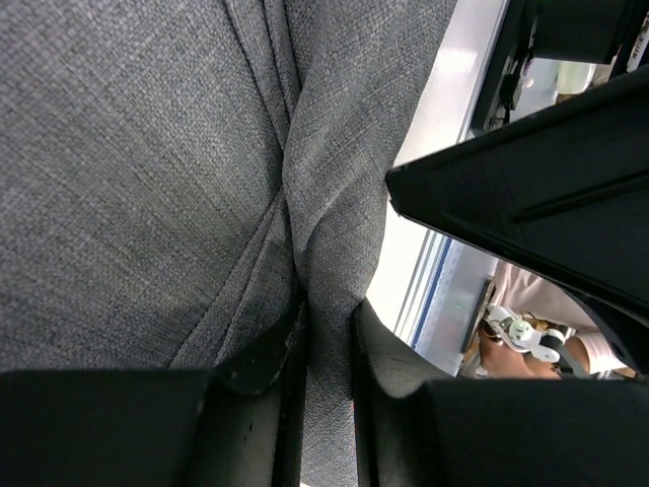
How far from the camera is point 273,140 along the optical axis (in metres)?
0.108

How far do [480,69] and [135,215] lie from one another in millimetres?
260

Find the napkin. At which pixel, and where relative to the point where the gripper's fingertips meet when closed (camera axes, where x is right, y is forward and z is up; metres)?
(334, 254), offset (0.003, -0.027, 0.016)

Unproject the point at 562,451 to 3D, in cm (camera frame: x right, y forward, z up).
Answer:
(1.8, 3.0, -1.6)

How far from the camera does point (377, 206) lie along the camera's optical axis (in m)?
0.122

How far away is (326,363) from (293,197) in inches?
2.15

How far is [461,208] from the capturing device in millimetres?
106

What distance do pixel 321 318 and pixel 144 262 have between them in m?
0.061

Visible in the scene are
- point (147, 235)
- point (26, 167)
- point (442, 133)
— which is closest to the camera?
point (26, 167)

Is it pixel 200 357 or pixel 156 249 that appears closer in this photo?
pixel 156 249

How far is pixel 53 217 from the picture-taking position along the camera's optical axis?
0.214 ft

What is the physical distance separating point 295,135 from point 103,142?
0.049 m

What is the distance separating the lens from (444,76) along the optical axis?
0.690ft

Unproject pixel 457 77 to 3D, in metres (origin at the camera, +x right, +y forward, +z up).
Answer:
(0.074, 0.230, 0.098)

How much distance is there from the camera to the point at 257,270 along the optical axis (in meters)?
0.118

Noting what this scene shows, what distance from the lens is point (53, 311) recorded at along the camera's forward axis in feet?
0.231

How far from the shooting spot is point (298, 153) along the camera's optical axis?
0.353ft

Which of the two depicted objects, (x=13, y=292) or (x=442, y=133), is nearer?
(x=13, y=292)
